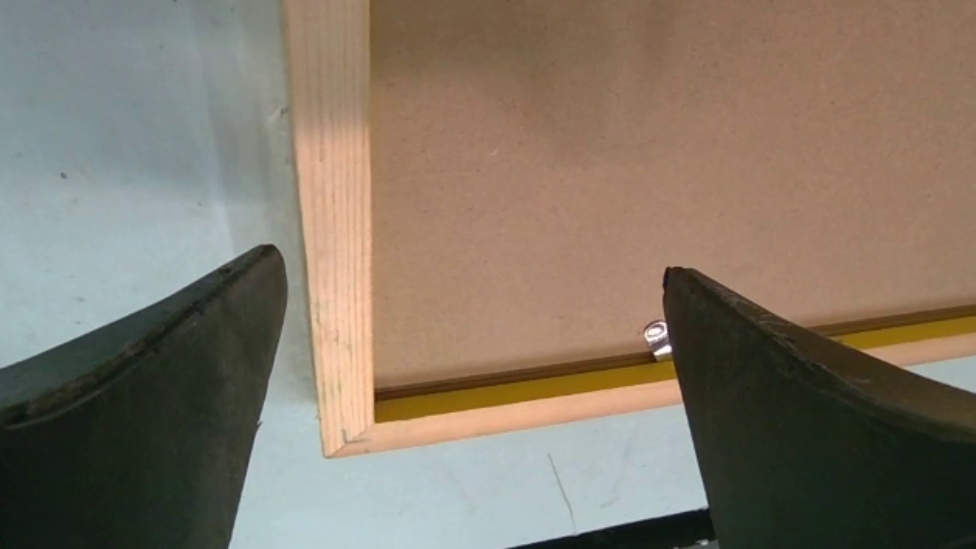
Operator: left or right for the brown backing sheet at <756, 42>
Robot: right
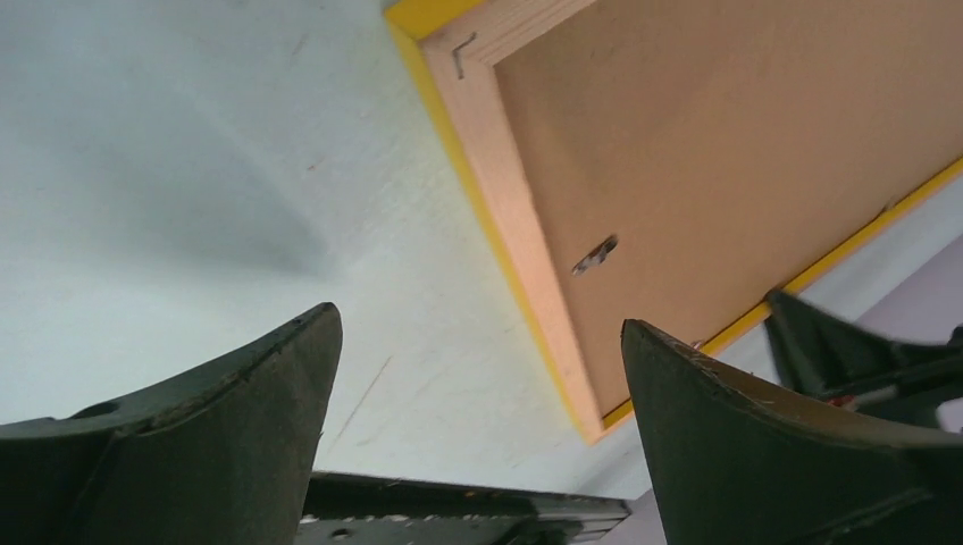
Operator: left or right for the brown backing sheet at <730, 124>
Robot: right
